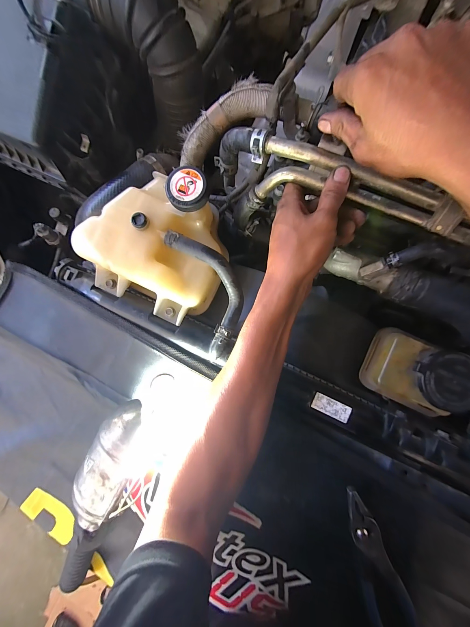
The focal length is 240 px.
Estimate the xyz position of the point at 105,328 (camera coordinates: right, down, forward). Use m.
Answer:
(-0.172, 0.020, 0.321)

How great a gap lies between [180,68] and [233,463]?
533mm

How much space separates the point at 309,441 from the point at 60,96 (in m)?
0.56

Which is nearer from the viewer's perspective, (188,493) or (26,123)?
(188,493)

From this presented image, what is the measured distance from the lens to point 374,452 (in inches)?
11.85

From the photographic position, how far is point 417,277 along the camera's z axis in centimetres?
29.2

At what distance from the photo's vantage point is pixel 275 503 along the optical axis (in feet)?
0.99

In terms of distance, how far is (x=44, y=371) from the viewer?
0.34 meters

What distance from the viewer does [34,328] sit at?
329 millimetres

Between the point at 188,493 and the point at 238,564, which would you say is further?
the point at 238,564

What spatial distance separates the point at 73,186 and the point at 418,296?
0.53 metres

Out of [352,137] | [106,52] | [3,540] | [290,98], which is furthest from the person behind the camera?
[3,540]

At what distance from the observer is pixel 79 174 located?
0.40 m

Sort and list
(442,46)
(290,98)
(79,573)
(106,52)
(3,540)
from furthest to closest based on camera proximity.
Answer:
(3,540)
(106,52)
(79,573)
(290,98)
(442,46)

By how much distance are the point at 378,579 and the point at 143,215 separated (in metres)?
0.51

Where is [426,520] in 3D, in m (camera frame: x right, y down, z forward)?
(0.223, 0.241, 0.282)

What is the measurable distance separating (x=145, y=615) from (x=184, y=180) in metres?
0.38

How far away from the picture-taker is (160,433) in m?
0.27

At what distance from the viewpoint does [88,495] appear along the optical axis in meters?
0.25

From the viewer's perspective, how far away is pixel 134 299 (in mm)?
323

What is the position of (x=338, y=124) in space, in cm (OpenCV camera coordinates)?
(10.2, -18.7, 24.0)

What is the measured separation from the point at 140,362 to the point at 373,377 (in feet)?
0.98

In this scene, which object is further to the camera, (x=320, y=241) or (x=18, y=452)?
(x=18, y=452)
